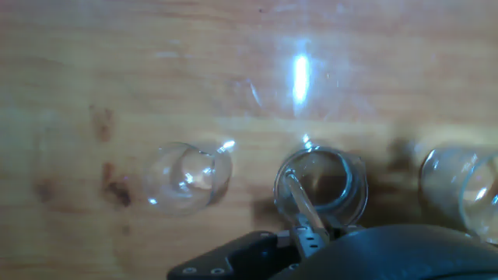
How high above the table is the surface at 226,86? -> 0.0 cm
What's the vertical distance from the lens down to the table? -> 42.2 cm
